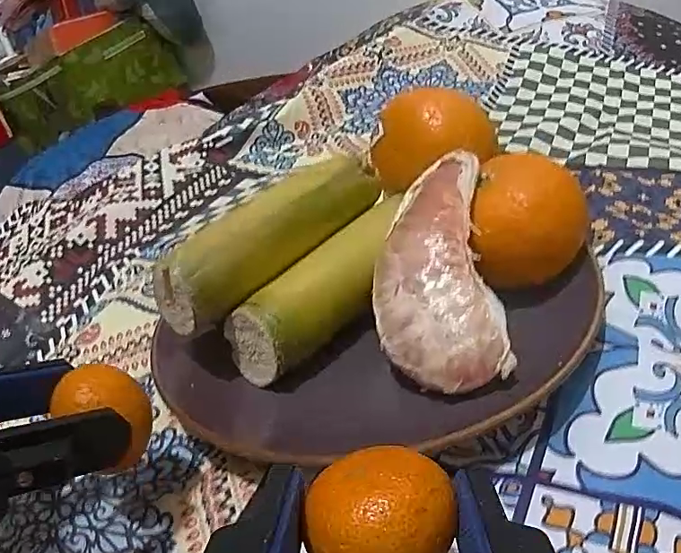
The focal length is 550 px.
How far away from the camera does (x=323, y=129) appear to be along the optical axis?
1.485 feet

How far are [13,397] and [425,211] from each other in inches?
6.61

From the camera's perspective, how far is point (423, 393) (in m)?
0.20

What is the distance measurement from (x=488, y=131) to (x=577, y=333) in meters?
0.12

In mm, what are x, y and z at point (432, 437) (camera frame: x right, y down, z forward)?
(28, 49, 164)

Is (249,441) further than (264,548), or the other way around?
(249,441)

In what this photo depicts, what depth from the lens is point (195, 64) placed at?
67.62 inches

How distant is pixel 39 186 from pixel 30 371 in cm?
90.9

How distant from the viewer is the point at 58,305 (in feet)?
0.99

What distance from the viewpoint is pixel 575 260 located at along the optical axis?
22.2 centimetres

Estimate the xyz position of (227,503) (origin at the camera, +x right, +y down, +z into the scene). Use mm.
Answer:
(-40, 78, 179)

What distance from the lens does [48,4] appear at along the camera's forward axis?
1.44 m

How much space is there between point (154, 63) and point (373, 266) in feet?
5.36

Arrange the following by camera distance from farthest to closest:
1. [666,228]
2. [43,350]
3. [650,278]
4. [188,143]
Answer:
[188,143]
[43,350]
[666,228]
[650,278]

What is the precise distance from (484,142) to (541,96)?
223mm

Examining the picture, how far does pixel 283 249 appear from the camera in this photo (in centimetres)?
22.8

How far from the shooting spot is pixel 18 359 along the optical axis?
0.27 metres

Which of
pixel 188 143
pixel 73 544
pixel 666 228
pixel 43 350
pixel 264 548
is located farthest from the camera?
pixel 188 143

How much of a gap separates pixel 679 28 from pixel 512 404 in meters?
0.54

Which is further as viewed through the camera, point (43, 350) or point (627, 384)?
point (43, 350)

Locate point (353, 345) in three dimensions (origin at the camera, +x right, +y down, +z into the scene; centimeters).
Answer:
(0.5, 2.8, 22.6)

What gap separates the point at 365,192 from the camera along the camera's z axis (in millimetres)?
256
